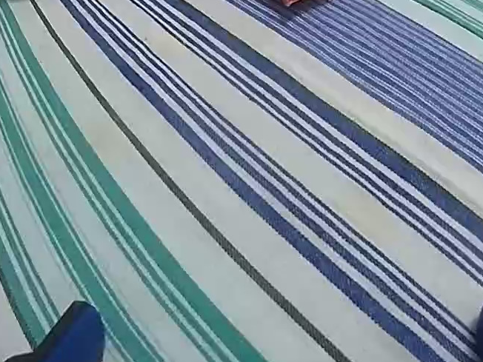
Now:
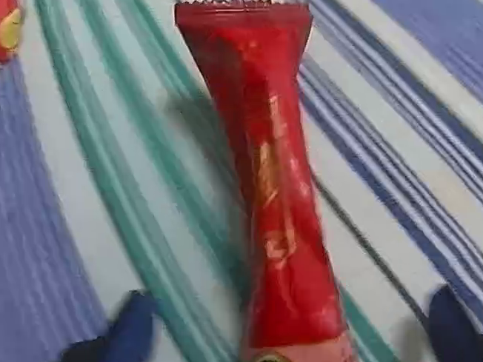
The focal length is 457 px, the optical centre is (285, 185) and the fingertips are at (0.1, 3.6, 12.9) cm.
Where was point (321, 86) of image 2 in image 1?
[212, 124]
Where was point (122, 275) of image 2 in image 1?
[14, 341]
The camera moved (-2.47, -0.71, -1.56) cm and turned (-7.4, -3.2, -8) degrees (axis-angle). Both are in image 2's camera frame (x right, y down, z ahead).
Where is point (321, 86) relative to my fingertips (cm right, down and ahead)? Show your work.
Same point in image 1: (212, 124)
Lens distortion: small
Corrected for the turn = (212, 124) rotated by (7.4, 3.2, 8) degrees = (250, 55)
Parallax in x = 250 - 321 = -71 px
Pixels from centre = 250 - 285 = -35 px
Depth = (focal length * move right - pixels from centre * move ahead) / parallax = (457 * (-2.47) - (-35) * (-1.56)) / (-71) = (-1128.79 - 54.6) / (-71) = -1183.39 / (-71) = 16.7 cm
Right of the camera = (x - centre x) * depth / focal length = (321 - 285) * 16.7 / 457 = 1.3 cm
Down from the camera = (y - centre y) * depth / focal length = (86 - 185) * 16.7 / 457 = -3.6 cm
From the fingertips = (right, down, depth) - fingertips = (1.3, -3.6, 16.7) - (0.1, 3.6, 12.9) = (1.2, -7.2, 3.8) cm
Is that point where the fingertips would close? no
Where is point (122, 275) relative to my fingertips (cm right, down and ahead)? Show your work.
Same point in image 1: (14, 341)
Lens distortion: too large to triangulate
Depth by eye: about 12.9 cm
Right of the camera: about -4.9 cm
Down from the camera: about 2.7 cm
From the fingertips = (right, down, depth) - fingertips = (-4.9, 2.7, 12.9) - (0.1, 3.6, 12.9) = (-5.0, -0.9, 0.0) cm
Is that point where the fingertips would close? no
